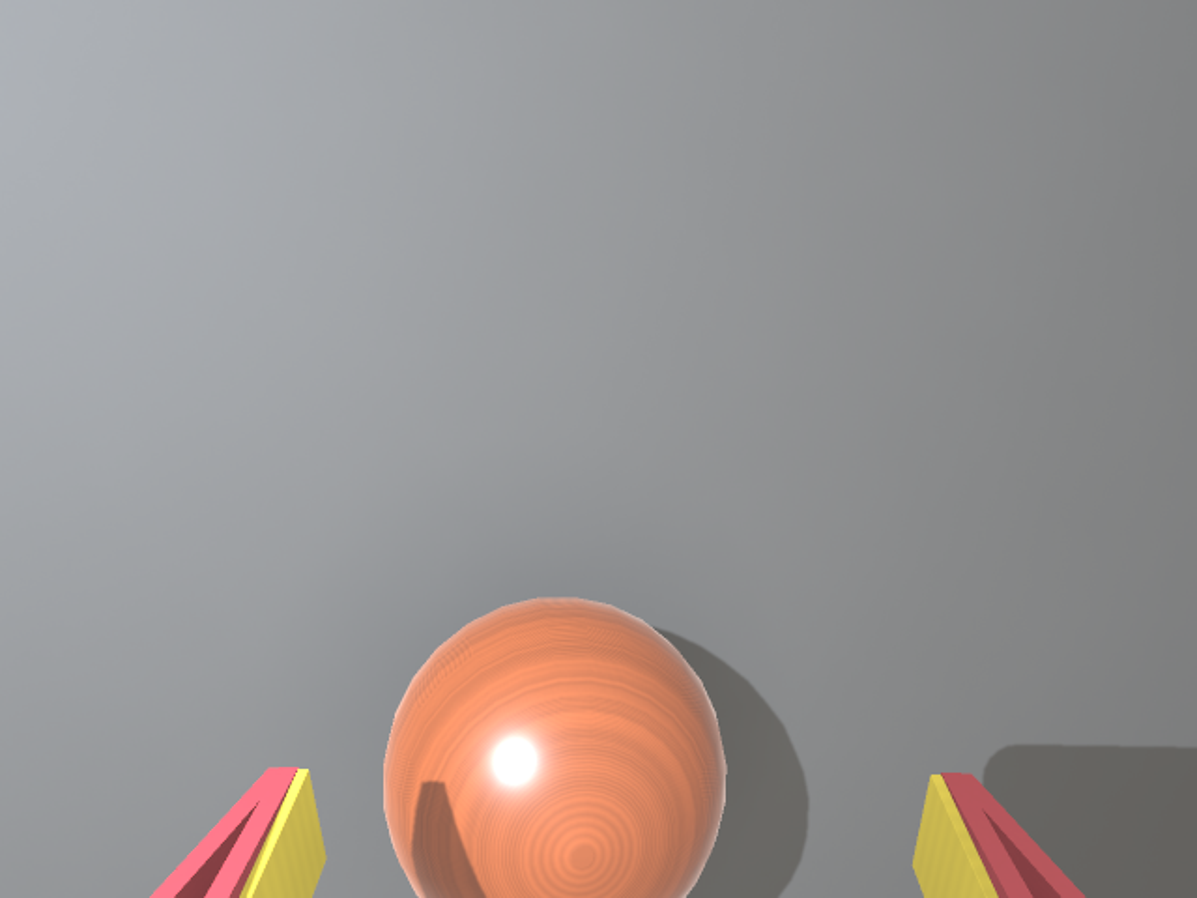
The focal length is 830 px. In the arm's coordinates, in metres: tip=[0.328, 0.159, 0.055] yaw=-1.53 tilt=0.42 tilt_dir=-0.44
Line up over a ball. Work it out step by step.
Ball: at (554, 760)
Going straight down, the gripper lands at: (587, 743)
Gap right in the image ~ -0.006 m
Gap up in the image ~ -0.003 m
Image right, in the arm's axes = (cos(yaw), sin(yaw)) = (cos(-1.53), sin(-1.53)) = (0.041, -0.999)
Image up, in the arm's axes = (-sin(yaw), cos(yaw)) = (0.999, 0.041)
Move = gap right * image right + gap up * image up = -0.006 * (0.041, -0.999) + (-0.003) * (0.999, 0.041) = (-0.003, 0.006) m
Target = tip + move = (0.328, 0.159) + (-0.003, 0.006) = (0.325, 0.165) m
Distance to move = sqrt((-0.003)**2 + 0.006**2) = 0.007 m
Lined up before moving (within 0.02 m)? 0.007 < 0.02, so yes
